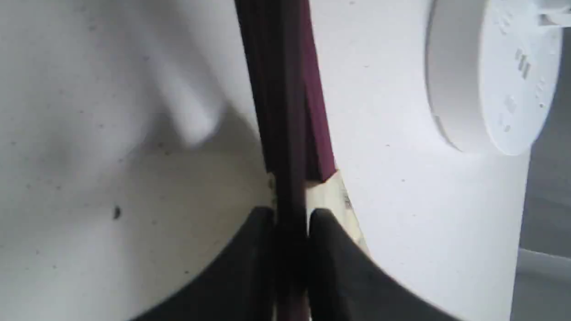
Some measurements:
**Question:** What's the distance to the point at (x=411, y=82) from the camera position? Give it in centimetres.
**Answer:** 24.9 centimetres.

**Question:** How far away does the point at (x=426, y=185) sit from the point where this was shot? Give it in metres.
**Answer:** The depth is 0.281 metres.

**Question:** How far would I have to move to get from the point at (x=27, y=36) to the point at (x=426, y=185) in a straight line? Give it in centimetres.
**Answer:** Around 24.1 centimetres, point to point.

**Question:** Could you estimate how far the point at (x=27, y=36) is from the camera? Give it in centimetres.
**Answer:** Somewhere near 11.3 centimetres.

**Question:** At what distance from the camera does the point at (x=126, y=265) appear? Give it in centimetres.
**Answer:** About 14.4 centimetres from the camera.

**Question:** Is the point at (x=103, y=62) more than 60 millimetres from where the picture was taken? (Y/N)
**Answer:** Y

